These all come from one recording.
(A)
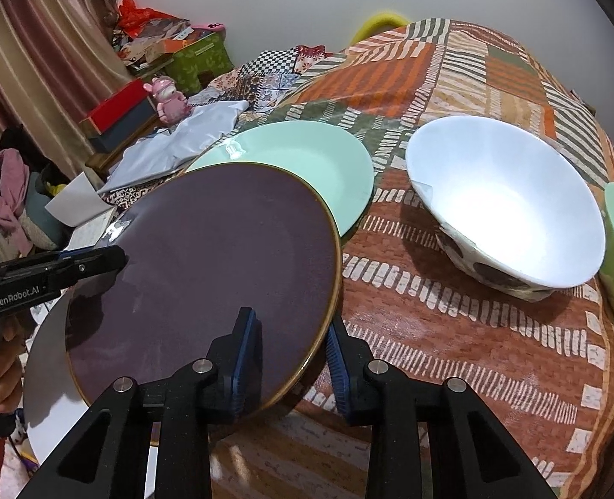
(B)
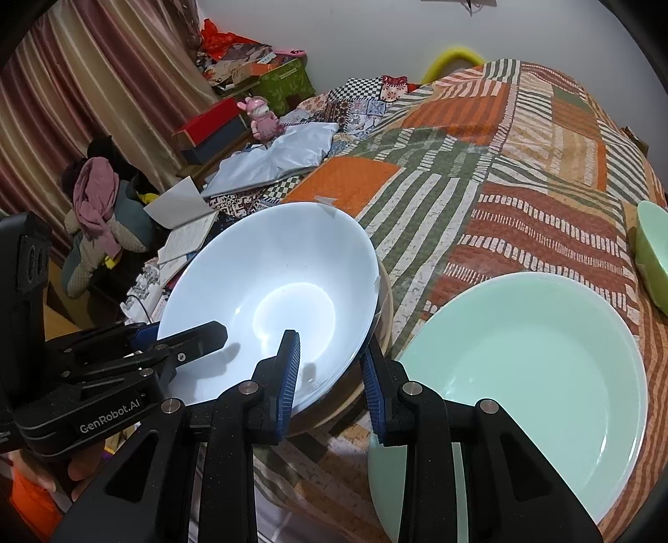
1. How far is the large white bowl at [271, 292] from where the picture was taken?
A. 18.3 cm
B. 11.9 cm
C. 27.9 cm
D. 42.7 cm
A.
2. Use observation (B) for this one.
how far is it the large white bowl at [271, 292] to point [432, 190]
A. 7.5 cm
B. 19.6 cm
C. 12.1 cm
B.
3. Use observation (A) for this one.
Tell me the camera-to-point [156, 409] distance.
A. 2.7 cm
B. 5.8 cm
B.
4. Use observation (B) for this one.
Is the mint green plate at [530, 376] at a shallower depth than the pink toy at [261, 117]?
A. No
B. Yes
B.
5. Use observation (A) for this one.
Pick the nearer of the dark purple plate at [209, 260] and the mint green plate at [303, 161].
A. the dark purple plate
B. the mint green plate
A.
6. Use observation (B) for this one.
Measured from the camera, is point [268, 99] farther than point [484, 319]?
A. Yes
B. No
A.
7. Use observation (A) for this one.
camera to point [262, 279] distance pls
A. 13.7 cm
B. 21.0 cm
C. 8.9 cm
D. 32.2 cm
A.
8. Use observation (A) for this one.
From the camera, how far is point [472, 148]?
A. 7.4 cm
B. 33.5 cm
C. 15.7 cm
C.
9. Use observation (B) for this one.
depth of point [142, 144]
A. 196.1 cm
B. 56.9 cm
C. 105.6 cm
C.
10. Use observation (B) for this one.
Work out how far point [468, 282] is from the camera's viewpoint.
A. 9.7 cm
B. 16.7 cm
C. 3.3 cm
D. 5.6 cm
B.
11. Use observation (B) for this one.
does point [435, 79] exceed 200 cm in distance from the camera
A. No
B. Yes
A.
